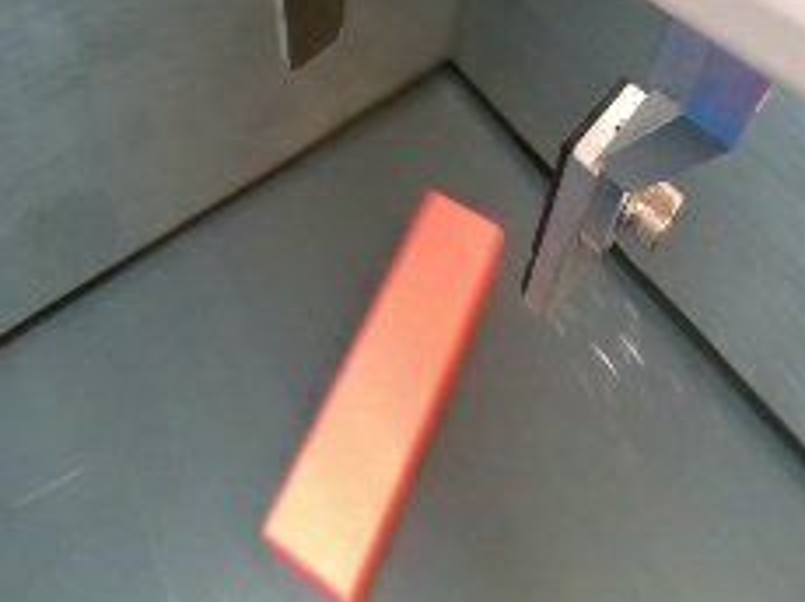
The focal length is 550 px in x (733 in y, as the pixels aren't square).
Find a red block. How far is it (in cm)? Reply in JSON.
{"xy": [334, 516], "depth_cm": 21.1}
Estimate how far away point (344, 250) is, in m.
0.302
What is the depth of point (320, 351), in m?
0.273
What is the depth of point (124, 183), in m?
0.286
